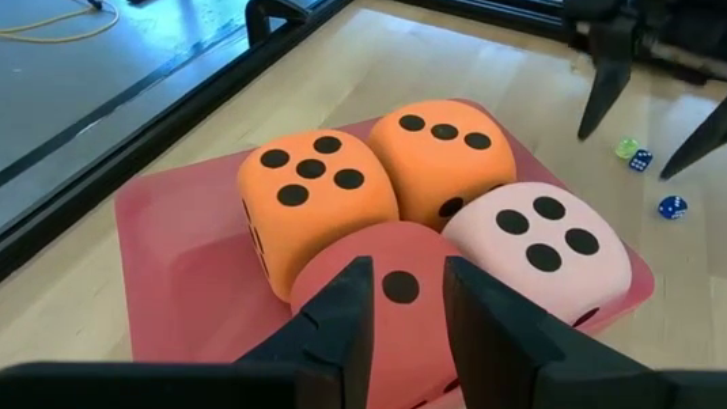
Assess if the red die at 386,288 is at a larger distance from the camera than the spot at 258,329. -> No.
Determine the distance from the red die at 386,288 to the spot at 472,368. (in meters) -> 0.123 meters.
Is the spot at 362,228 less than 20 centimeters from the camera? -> No.
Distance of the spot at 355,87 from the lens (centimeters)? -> 49.3 centimeters.
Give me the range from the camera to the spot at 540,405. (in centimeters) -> 5.8 centimeters.
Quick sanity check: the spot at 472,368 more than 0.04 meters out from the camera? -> Yes.
